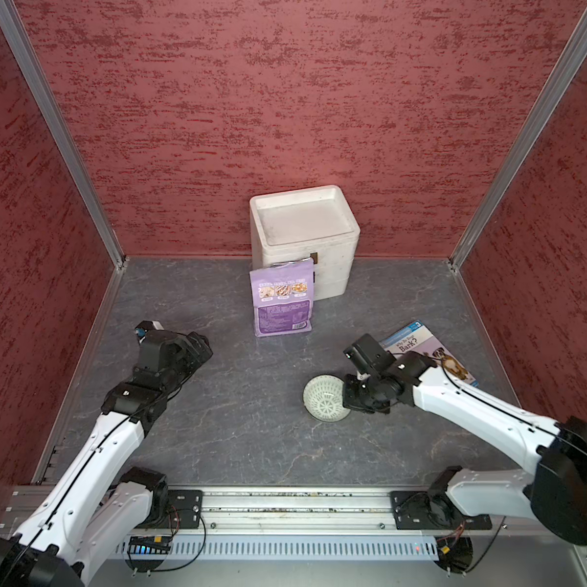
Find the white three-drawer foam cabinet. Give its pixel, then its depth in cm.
(322, 225), 98.9 cm
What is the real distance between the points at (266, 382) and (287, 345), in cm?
12.9
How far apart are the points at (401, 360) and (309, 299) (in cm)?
39.4
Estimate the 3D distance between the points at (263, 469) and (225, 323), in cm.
42.1
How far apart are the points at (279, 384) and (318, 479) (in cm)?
24.4
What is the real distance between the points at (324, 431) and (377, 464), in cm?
13.7
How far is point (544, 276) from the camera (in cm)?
87.7
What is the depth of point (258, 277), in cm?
91.7
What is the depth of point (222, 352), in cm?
100.6
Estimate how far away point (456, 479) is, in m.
0.658
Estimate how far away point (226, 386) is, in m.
0.935
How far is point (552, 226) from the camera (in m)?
0.856
